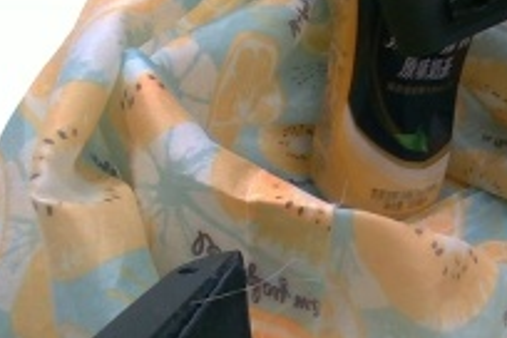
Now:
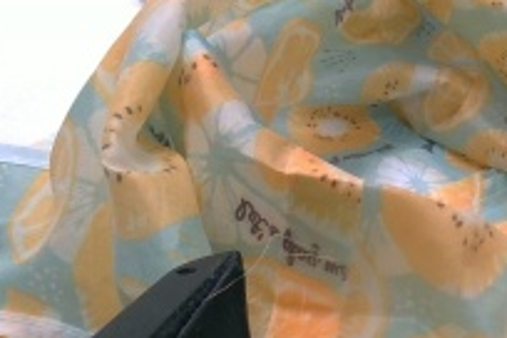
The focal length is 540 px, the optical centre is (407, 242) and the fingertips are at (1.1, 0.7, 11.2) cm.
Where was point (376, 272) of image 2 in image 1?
[351, 305]
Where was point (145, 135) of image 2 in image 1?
[86, 163]
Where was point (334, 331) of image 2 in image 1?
out of view
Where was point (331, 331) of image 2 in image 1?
out of view
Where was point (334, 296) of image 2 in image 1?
[305, 335]
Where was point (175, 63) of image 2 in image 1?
[115, 83]
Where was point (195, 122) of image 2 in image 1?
[142, 149]
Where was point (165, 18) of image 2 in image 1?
[101, 35]
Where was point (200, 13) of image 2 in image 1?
[141, 30]
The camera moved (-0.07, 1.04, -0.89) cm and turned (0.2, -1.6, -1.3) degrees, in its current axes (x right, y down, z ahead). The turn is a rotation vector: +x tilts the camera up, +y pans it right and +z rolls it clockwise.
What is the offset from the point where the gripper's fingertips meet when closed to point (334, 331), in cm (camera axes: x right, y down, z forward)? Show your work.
Match in image 1: out of view, so can't triangulate
Estimated depth ≈ 12.5 cm
Right of the camera = (x - centre x) × depth / focal length = (334 - 407) × 12.5 / 540 = -1.7 cm
Down from the camera = (y - centre y) × depth / focal length = (331 - 242) × 12.5 / 540 = 2.1 cm
Offset = (right, down, depth) - fingertips = (-1.7, 2.1, 12.5) - (1.1, 0.7, 11.2) = (-2.8, 1.4, 1.3) cm
If I closed now, would that point be between the fingertips? maybe
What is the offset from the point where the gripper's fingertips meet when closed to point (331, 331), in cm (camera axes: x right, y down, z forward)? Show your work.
Match in image 1: out of view, so can't triangulate
Estimated depth ≈ 12.5 cm
Right of the camera = (x - centre x) × depth / focal length = (331 - 407) × 12.5 / 540 = -1.8 cm
Down from the camera = (y - centre y) × depth / focal length = (331 - 242) × 12.5 / 540 = 2.1 cm
Offset = (right, down, depth) - fingertips = (-1.8, 2.1, 12.5) - (1.1, 0.7, 11.2) = (-2.9, 1.4, 1.3) cm
If I closed now, would that point be between the fingertips? maybe
